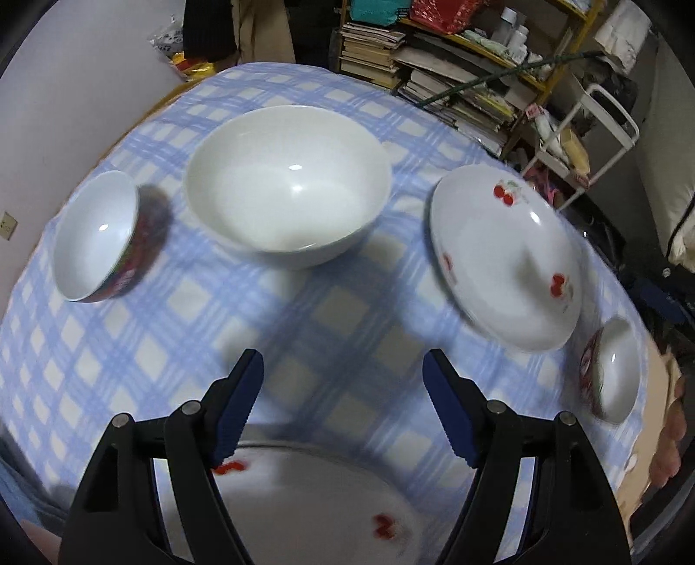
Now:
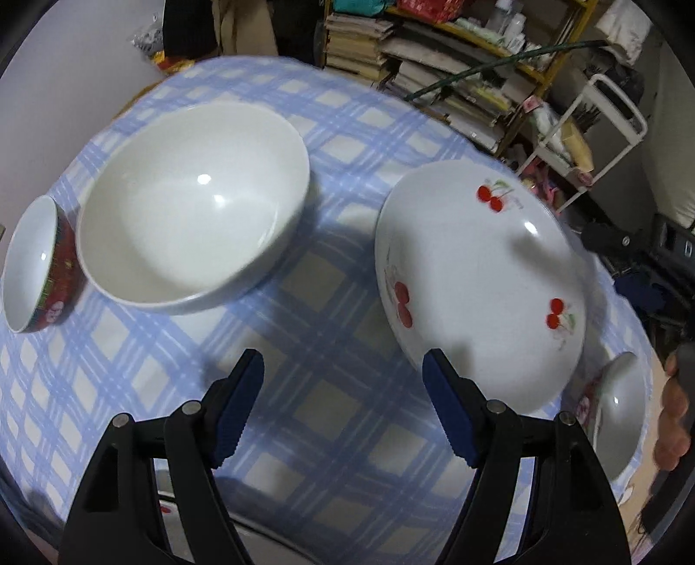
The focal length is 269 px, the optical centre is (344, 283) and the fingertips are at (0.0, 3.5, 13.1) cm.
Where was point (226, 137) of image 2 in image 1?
[311, 137]
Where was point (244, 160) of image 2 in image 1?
[326, 156]
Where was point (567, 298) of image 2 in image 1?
[566, 273]
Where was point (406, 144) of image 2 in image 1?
[438, 151]
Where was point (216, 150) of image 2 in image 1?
[301, 145]
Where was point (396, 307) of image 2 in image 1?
[447, 269]
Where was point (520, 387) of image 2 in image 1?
[533, 340]
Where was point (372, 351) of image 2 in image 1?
[429, 303]
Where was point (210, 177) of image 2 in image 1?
[301, 167]
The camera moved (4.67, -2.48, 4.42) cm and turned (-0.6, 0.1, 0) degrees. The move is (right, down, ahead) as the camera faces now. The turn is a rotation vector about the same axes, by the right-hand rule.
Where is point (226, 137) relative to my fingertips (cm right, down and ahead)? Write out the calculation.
Same point in image 1: (311, 137)
Lens distortion: too large to triangulate
Depth ≈ 14.1 cm
Right of the camera ≈ -7.5 cm
Down from the camera ≈ -9.2 cm
From the fingertips = (right, down, depth) − fingertips = (-7.5, -9.2, 14.1) − (0.0, 3.5, 13.1) = (-7.5, -12.7, 1.0) cm
Would the fingertips close on that exact spot? no
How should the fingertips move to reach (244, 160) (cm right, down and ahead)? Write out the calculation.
Same point in image 1: (326, 156)
Lens distortion: too large to triangulate
Depth ≈ 14.9 cm
Right of the camera ≈ -6.3 cm
Down from the camera ≈ -7.7 cm
From the fingertips = (right, down, depth) − fingertips = (-6.3, -7.7, 14.9) − (0.0, 3.5, 13.1) = (-6.3, -11.2, 1.8) cm
Would the fingertips close on that exact spot? no
